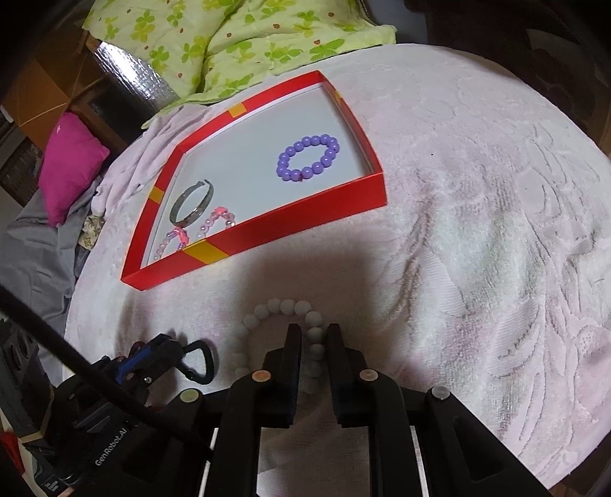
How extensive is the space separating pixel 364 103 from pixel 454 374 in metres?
0.274

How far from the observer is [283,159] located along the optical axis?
0.192m

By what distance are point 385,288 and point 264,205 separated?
117 millimetres

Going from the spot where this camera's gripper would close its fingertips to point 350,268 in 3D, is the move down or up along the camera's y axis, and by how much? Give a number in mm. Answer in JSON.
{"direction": "up", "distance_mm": 37}

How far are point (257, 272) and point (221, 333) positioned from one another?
0.050 m

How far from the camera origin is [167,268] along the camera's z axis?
0.179 meters

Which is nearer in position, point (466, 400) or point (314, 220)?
point (466, 400)

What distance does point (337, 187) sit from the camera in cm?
12.9

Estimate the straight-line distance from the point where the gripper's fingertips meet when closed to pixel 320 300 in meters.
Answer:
0.021

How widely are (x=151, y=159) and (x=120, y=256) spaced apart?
0.283 m

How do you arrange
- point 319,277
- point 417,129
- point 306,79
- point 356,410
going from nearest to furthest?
1. point 356,410
2. point 319,277
3. point 417,129
4. point 306,79

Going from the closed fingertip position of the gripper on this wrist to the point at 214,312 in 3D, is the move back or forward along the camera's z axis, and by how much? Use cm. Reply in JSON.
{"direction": "forward", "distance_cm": 3.4}

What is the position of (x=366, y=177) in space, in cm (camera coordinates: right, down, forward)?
(3.3, -5.3, 12.4)

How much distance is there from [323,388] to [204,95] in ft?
2.393

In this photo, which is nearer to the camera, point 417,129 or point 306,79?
point 417,129

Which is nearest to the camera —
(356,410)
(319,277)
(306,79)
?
(356,410)

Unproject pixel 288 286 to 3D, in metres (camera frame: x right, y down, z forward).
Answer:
(-0.013, 0.011, 0.149)

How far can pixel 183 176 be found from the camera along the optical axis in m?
0.286

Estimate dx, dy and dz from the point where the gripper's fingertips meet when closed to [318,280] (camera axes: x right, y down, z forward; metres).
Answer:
(0.004, -0.030, 0.014)

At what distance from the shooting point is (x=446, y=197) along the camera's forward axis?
0.135m

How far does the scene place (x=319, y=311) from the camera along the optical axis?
0.439 feet

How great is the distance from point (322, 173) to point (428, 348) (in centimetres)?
14.7

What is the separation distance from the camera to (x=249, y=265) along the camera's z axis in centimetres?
16.7

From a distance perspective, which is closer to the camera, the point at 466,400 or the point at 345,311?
the point at 466,400

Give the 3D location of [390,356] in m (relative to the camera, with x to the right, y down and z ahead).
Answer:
(0.040, 0.043, 0.106)

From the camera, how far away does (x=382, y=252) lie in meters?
0.135

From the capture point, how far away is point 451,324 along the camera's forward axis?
10.2 centimetres
